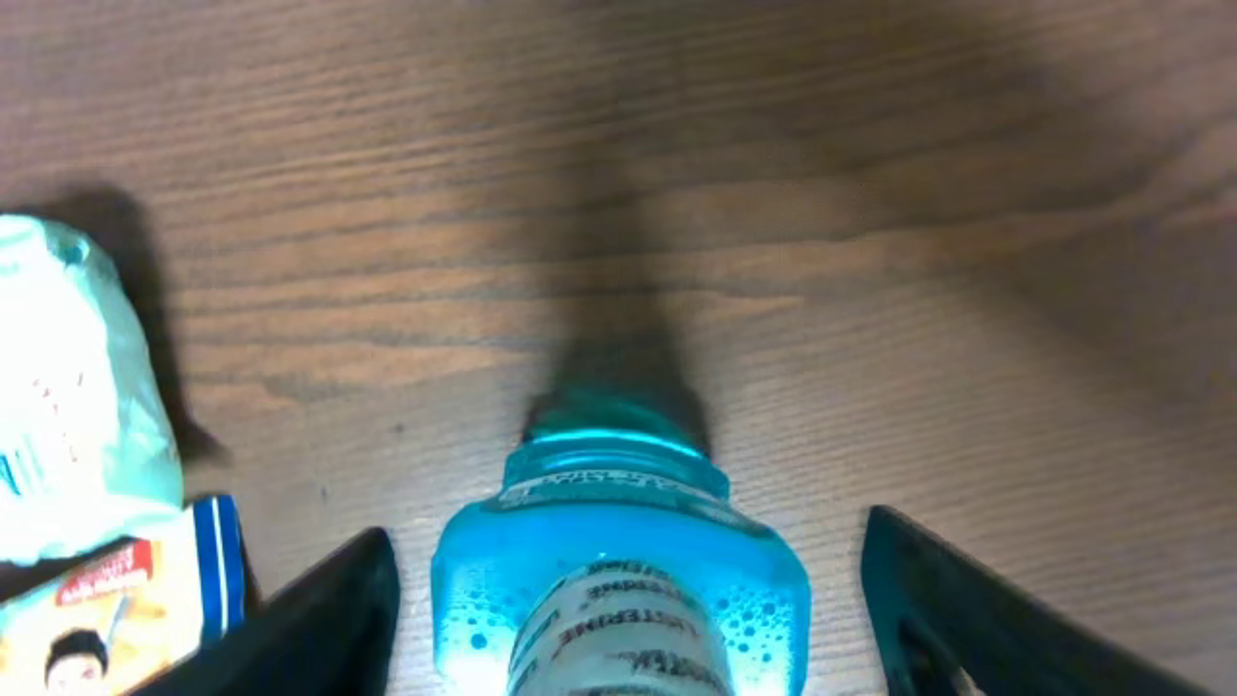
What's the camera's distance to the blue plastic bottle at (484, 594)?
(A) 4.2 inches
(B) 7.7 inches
A
